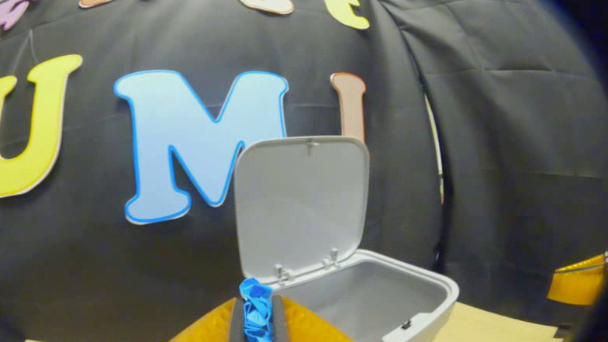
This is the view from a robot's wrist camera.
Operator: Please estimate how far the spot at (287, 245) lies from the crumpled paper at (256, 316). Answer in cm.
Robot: ~21.2 centimetres
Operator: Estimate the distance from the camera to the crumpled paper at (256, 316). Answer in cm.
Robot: Looks like 11.1 centimetres.
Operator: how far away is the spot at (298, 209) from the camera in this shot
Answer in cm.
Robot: Maybe 32.5 centimetres.
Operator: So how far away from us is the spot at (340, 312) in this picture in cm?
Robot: Maybe 35.0 centimetres.
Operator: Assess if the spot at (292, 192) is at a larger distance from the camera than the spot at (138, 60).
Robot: no
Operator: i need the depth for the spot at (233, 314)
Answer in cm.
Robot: I'd say 10.3 centimetres.
